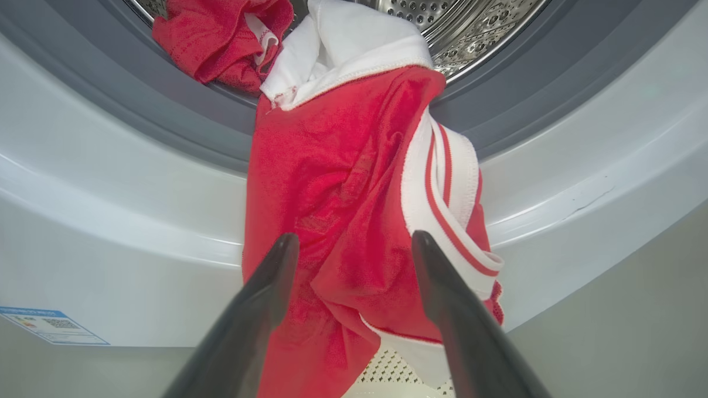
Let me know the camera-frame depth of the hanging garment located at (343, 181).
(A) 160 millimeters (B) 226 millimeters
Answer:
A
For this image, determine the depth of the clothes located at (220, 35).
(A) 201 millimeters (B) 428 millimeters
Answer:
A
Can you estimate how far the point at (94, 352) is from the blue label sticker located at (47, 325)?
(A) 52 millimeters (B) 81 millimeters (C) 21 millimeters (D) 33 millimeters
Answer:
B
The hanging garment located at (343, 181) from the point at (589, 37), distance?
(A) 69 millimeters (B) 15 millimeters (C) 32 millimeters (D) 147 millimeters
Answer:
D
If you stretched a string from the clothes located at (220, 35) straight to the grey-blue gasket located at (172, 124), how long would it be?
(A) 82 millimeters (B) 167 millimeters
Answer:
A
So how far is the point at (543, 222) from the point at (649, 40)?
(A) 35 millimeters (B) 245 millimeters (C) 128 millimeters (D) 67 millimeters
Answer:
C
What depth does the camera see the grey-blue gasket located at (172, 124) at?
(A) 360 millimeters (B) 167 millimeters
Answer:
B
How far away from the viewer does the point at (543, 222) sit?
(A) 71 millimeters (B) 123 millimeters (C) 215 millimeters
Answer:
C
